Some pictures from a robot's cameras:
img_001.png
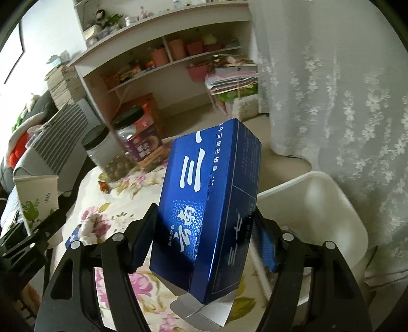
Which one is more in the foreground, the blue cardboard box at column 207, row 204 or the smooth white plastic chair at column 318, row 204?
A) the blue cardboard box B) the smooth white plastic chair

A)

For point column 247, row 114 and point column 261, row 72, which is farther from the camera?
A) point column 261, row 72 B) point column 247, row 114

B)

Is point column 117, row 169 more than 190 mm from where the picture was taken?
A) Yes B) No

A)

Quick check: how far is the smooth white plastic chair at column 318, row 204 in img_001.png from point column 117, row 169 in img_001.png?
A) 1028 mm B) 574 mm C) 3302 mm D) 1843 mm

B)

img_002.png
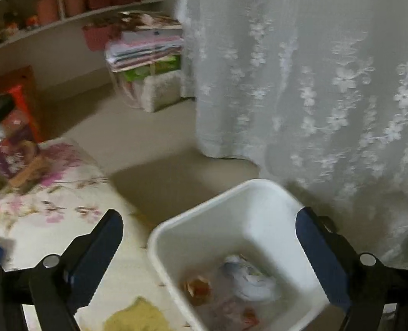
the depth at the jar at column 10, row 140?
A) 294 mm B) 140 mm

A)

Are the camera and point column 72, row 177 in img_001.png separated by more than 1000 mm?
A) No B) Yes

A)

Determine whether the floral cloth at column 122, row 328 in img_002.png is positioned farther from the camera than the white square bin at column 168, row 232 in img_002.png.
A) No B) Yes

A)

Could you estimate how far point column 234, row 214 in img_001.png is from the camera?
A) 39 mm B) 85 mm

B)

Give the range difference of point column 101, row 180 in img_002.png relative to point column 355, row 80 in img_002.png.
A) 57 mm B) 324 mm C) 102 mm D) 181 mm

C)

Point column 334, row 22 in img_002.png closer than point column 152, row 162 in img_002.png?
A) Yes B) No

A)

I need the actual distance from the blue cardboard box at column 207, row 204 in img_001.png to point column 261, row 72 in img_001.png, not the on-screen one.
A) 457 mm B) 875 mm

B)

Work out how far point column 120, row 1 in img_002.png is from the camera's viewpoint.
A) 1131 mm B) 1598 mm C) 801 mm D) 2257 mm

C)

